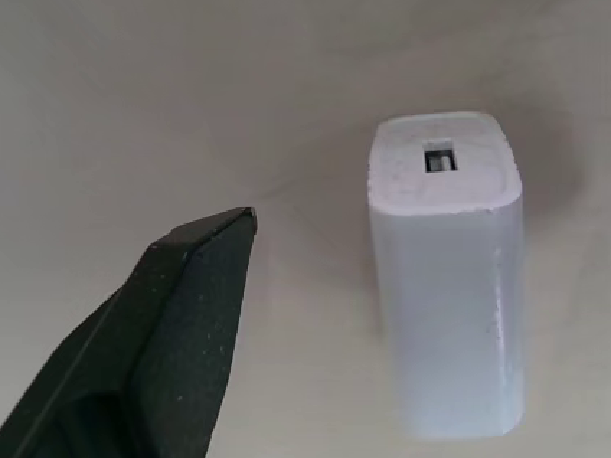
1. To grasp the charger, what opening width is needed?
A) 4.4 inches
B) 1.0 inches
C) 2.1 inches
D) 9.5 inches
B) 1.0 inches
2. Need the charger's length.
A) 1.2 inches
B) 2.4 inches
B) 2.4 inches
3. Camera distance of the charger?
A) 6.9 inches
B) 3.7 inches
C) 24.4 inches
D) 13.0 inches
B) 3.7 inches
